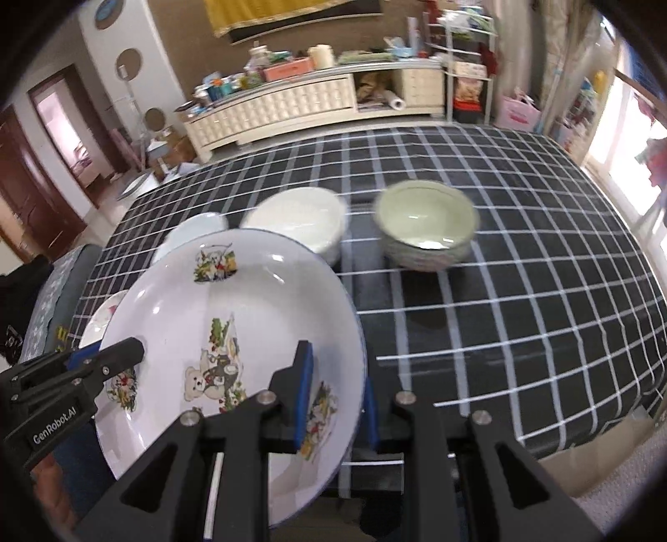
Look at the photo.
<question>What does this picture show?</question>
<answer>A black gripper holds a white plate decorated with cartoon pictures, near bowls on a table with a dark checked cover, in a home with a long pale cabinet in the background.</answer>
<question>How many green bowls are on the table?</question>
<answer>There is one green bowl on the table.</answer>
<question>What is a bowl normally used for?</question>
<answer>A bowl is normally used for holding or serving food.</answer>
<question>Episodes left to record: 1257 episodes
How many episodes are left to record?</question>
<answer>1257 episodes</answer>
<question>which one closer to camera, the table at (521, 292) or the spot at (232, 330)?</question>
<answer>The spot at (232, 330)</answer>
